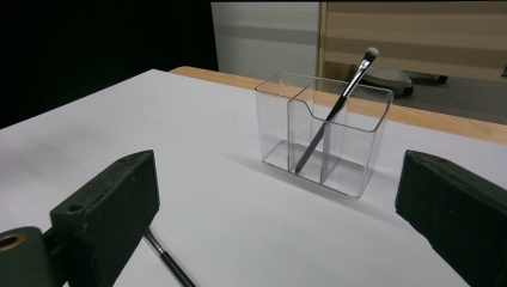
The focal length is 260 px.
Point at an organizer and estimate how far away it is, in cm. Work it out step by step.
Location: (331, 171)
Edges: (302, 176), (327, 79)
Apparent size = sqrt((327 - 302)**2 + (176 - 79)**2) = 100 px
True size ~ 11.2 cm
Depth = focal length * true size / apparent size = 260 * 11.2 / 100 = 29.1 cm
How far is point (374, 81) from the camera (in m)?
1.789
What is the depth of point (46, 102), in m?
1.018
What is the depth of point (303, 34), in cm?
145.9
